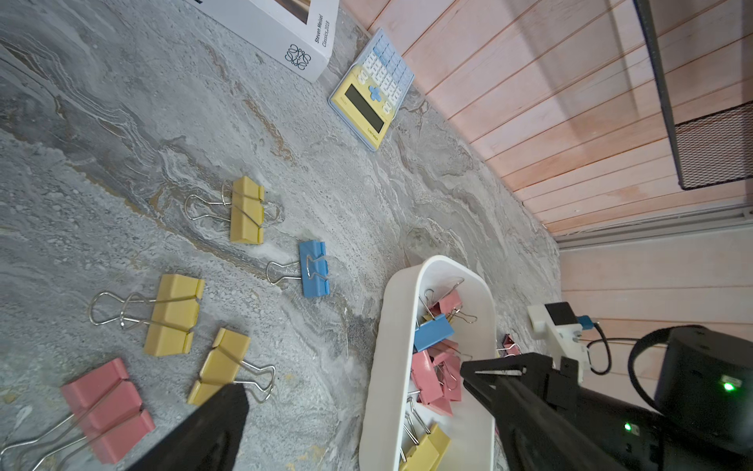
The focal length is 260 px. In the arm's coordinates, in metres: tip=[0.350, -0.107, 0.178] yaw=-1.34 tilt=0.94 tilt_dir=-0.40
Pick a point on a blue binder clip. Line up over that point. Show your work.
Blue binder clip: pixel (312, 251)
Going straight down, the gripper lands at: (246, 346)
Offset right in the picture ≈ 0.045 m
Offset up in the picture ≈ 0.078 m
Picture right, in the arm's axes = (cos(yaw), sin(yaw)) = (cos(-1.34), sin(-1.34)) = (0.229, -0.973)
Picture up, in the arm's axes = (-sin(yaw), cos(yaw)) = (0.973, 0.229)
Move = offset right × picture right + offset up × picture up = 0.045 × (0.229, -0.973) + 0.078 × (0.973, 0.229) = (0.086, -0.026) m
Goal = tip + move = (0.350, -0.107) + (0.086, -0.026) = (0.436, -0.133) m
Distance to move = √(0.086² + (-0.026)²) = 0.090 m
Lined up to begin with (within 0.02 m)? 0.090 ≥ 0.02, so no
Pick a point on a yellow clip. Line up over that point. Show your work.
Yellow clip: pixel (176, 306)
Going straight down, the gripper lands at: (246, 346)
Offset right in the picture ≈ -0.053 m
Offset up in the picture ≈ 0.030 m
Picture right, in the arm's axes = (cos(yaw), sin(yaw)) = (cos(-1.34), sin(-1.34)) = (0.229, -0.973)
Picture up, in the arm's axes = (-sin(yaw), cos(yaw)) = (0.973, 0.229)
Move = offset right × picture right + offset up × picture up = -0.053 × (0.229, -0.973) + 0.030 × (0.973, 0.229) = (0.017, 0.058) m
Goal = tip + move = (0.350, -0.107) + (0.017, 0.058) = (0.367, -0.049) m
Distance to move = √(0.017² + 0.058²) = 0.060 m
Lined up to begin with (within 0.02 m)? 0.060 ≥ 0.02, so no
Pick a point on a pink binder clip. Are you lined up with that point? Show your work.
Pink binder clip: pixel (103, 398)
Going straight down, the gripper lands at: (246, 346)
Offset right in the picture ≈ -0.081 m
Offset up in the picture ≈ -0.019 m
Picture right, in the arm's axes = (cos(yaw), sin(yaw)) = (cos(-1.34), sin(-1.34)) = (0.229, -0.973)
Picture up, in the arm's axes = (-sin(yaw), cos(yaw)) = (0.973, 0.229)
Move = offset right × picture right + offset up × picture up = -0.081 × (0.229, -0.973) + (-0.019) × (0.973, 0.229) = (-0.037, 0.074) m
Goal = tip + move = (0.350, -0.107) + (-0.037, 0.074) = (0.313, -0.033) m
Distance to move = √((-0.037)² + 0.074²) = 0.083 m
Lined up (within 0.02 m)? 0.083 ≥ 0.02, so no
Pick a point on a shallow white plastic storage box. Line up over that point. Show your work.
Shallow white plastic storage box: pixel (469, 427)
Going straight down, the gripper lands at: (246, 346)
Offset right in the picture ≈ 0.256 m
Offset up in the picture ≈ -0.103 m
Picture right, in the arm's axes = (cos(yaw), sin(yaw)) = (cos(-1.34), sin(-1.34)) = (0.229, -0.973)
Picture up, in the arm's axes = (-sin(yaw), cos(yaw)) = (0.973, 0.229)
Move = offset right × picture right + offset up × picture up = 0.256 × (0.229, -0.973) + (-0.103) × (0.973, 0.229) = (-0.042, -0.273) m
Goal = tip + move = (0.350, -0.107) + (-0.042, -0.273) = (0.308, -0.380) m
Distance to move = √((-0.042)² + (-0.273)²) = 0.276 m
Lined up to begin with (within 0.02 m)? 0.276 ≥ 0.02, so no
